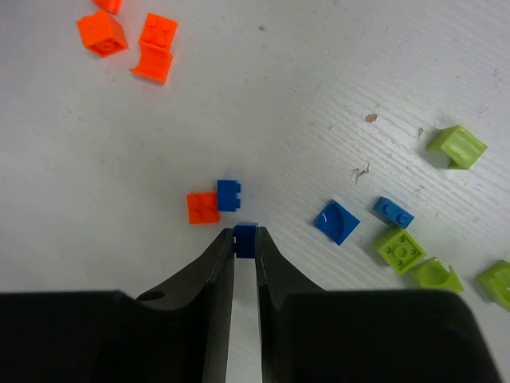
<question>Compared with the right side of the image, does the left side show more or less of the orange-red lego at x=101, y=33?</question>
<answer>More</answer>
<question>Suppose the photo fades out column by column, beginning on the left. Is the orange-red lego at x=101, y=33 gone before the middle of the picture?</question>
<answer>Yes</answer>
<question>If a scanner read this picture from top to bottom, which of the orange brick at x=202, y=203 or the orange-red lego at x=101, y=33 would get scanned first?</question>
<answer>The orange-red lego</answer>
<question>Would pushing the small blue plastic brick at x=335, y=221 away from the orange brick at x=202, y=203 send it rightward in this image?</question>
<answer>Yes</answer>
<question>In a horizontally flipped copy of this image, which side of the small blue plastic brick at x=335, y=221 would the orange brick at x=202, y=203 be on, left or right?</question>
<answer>Right</answer>
